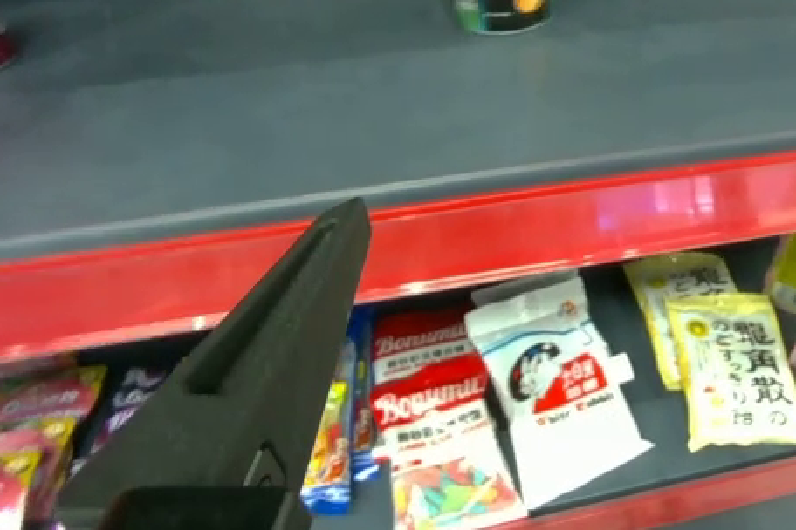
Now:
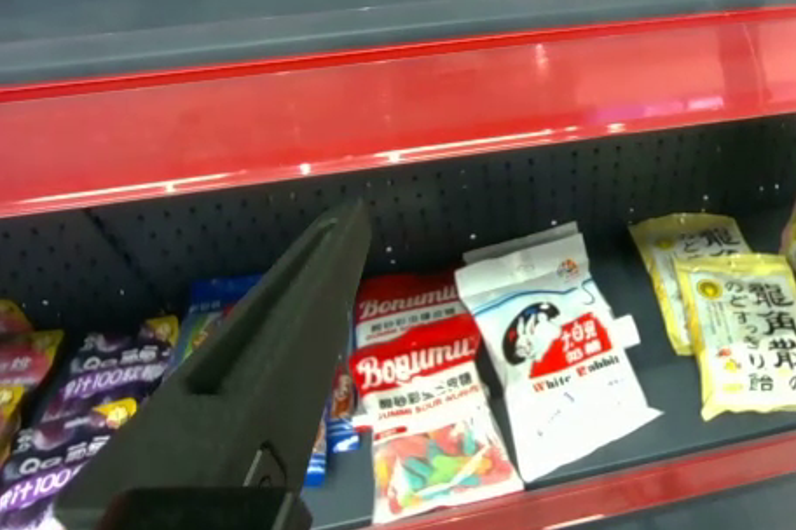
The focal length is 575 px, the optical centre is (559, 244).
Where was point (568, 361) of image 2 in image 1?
[567, 398]
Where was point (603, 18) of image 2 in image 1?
[595, 173]
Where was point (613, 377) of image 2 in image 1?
[609, 412]
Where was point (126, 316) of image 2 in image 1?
[163, 354]
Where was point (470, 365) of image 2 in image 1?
[479, 402]
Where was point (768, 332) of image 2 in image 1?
[751, 369]
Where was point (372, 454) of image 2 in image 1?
[391, 483]
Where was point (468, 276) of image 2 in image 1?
[477, 317]
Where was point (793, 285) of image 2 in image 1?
[775, 323]
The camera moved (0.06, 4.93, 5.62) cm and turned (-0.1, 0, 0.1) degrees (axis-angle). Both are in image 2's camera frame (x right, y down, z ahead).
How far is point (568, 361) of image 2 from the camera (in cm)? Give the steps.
In image 1: (567, 398)
Lens distortion: small
Without the rotation = (567, 398) rotated by (0.1, 0, -0.1) degrees = (567, 397)
Disparity in y = 397 - 361 = 36 px
Pixels from centre = 397 - 244 = 153 px
Depth = (focal length * move down - pixels from centre * move ahead) / disparity = (575 * 4.93 - 153 * 5.62) / 36 = (2834.75 - 859.86) / 36 = 1974.89 / 36 = 54.9 cm
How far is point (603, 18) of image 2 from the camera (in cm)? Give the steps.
In image 1: (595, 173)
Lens distortion: small
Without the rotation = (595, 173) rotated by (0.1, 0, -0.1) degrees = (595, 172)
Disparity in y = 172 - 18 = 154 px
Pixels from centre = 172 - 244 = -72 px
Depth = (focal length * move down - pixels from centre * move ahead) / disparity = (575 * 4.93 - (-72) * 5.62) / 154 = (2834.75 - (-404.64)) / 154 = 3239.39 / 154 = 21.0 cm
